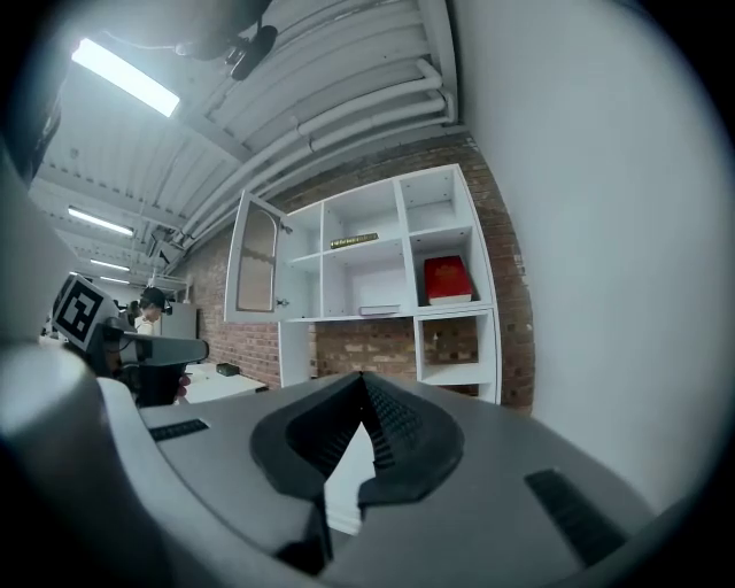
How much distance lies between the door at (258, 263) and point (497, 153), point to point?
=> 1458 mm
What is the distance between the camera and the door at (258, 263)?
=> 792 mm
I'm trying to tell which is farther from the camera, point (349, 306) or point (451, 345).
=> point (349, 306)
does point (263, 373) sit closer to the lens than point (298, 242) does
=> no
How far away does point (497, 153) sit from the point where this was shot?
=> 699 mm
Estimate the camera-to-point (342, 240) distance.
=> 797 mm
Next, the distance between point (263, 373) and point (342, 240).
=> 1320 mm
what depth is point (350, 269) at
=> 1034 mm
